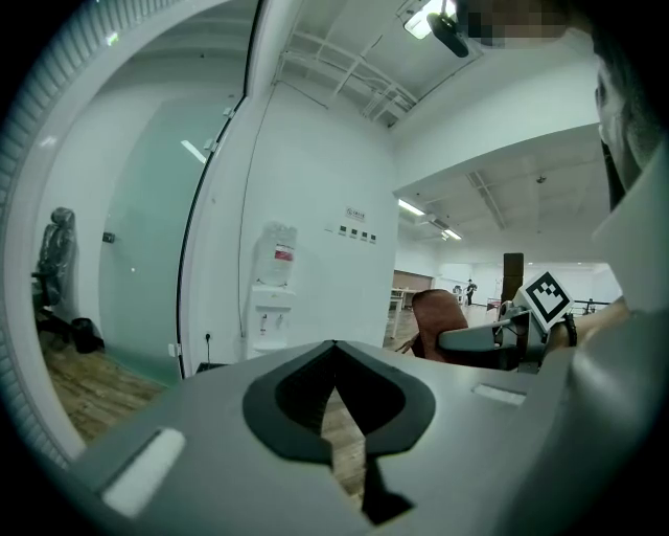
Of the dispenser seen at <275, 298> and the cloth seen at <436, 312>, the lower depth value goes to the cloth.
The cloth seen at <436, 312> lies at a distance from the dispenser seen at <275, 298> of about 0.94 metres.
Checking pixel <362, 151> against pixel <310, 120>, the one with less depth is pixel <310, 120>.
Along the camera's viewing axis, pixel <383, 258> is 1.75 metres out.
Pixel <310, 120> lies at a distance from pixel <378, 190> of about 1.07 metres.
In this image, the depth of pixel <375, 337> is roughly 1.76 metres.
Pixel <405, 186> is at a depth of 1.65 metres.
